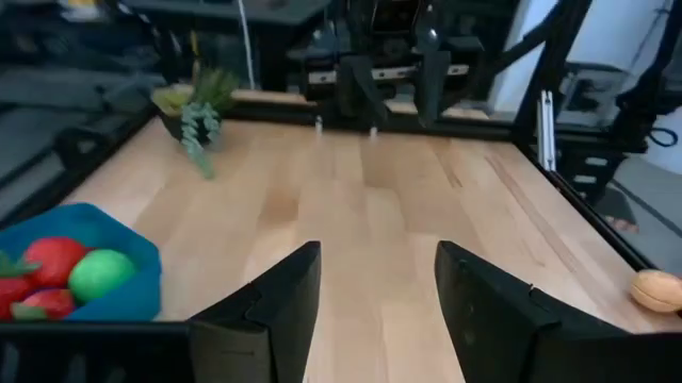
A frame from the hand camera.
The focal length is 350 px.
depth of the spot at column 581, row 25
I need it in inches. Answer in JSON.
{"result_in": 22.5}
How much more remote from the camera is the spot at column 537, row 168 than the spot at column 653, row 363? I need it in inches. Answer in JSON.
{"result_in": 23.2}
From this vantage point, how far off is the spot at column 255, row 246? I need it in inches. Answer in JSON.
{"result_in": 15.3}
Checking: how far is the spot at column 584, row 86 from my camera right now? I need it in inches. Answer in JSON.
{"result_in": 114.3}
